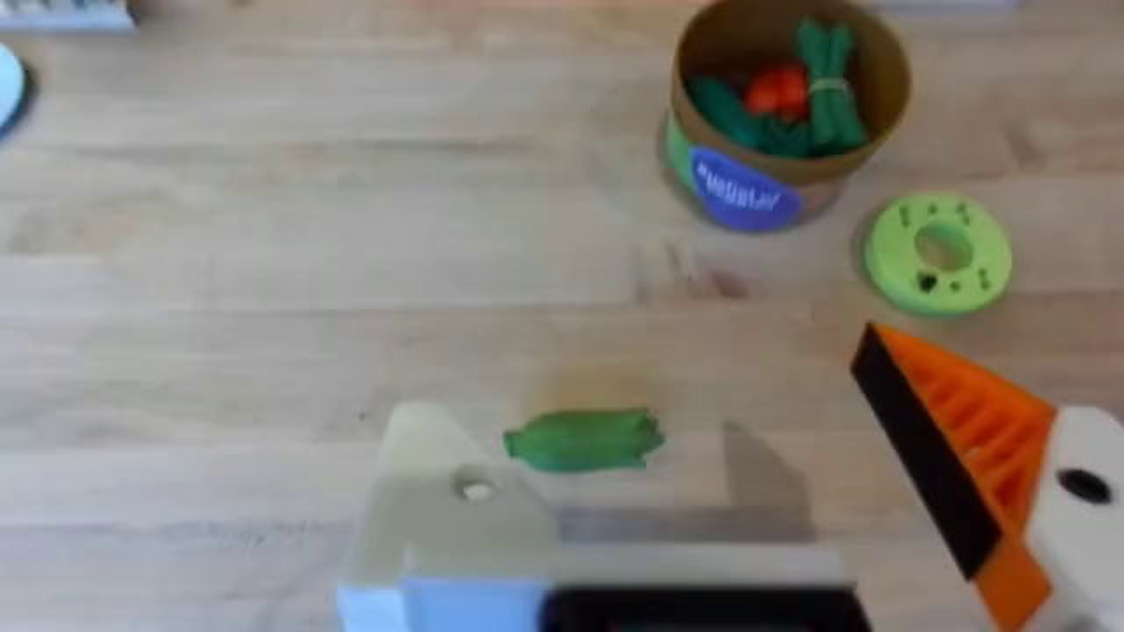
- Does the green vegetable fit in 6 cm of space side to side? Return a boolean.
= True
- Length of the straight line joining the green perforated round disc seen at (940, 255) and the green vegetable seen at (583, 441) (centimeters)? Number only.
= 28
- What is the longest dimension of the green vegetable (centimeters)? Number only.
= 9
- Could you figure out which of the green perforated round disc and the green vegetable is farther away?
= green perforated round disc
